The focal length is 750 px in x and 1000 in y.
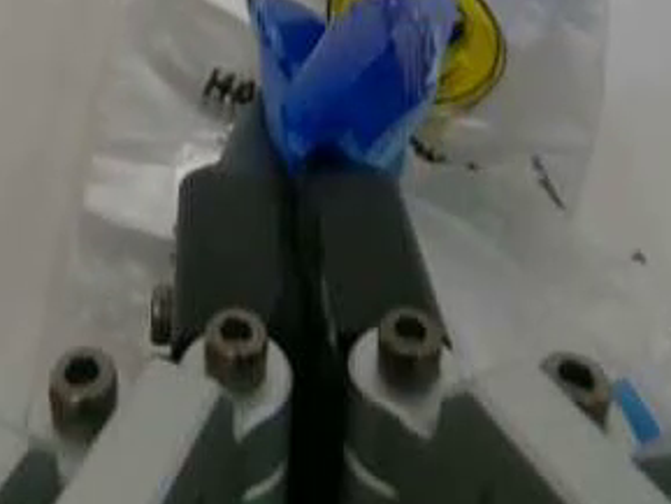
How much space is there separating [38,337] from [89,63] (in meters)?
0.146

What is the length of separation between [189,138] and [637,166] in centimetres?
37.6

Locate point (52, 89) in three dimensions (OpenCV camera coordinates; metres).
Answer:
(-0.162, -0.069, 0.409)

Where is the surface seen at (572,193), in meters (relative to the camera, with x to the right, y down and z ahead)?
(0.155, -0.031, 0.535)

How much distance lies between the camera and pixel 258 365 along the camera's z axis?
0.278 feet

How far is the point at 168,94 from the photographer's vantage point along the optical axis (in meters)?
0.398

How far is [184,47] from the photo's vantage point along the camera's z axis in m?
0.394

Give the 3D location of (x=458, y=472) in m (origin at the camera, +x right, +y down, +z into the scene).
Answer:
(0.012, 0.016, 0.079)

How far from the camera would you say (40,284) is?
0.453 m

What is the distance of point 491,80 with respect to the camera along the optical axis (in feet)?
1.522

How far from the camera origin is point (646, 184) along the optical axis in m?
0.632

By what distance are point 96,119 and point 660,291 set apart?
49.2cm

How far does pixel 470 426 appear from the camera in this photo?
0.252 feet

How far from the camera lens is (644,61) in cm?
58.0

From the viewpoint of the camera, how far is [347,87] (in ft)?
0.377
